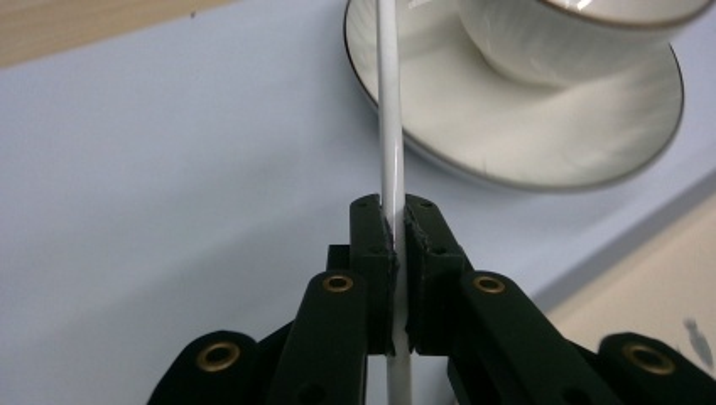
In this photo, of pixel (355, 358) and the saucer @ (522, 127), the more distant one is the saucer @ (522, 127).
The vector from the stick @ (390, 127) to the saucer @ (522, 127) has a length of 129 mm.
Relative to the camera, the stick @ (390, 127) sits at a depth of 103 mm.
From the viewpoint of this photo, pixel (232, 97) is 204 mm away.
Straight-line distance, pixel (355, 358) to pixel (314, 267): 122 mm.
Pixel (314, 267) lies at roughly 172 mm from the camera.
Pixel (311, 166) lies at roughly 191 mm from the camera.
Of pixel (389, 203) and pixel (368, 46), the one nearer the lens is pixel (389, 203).
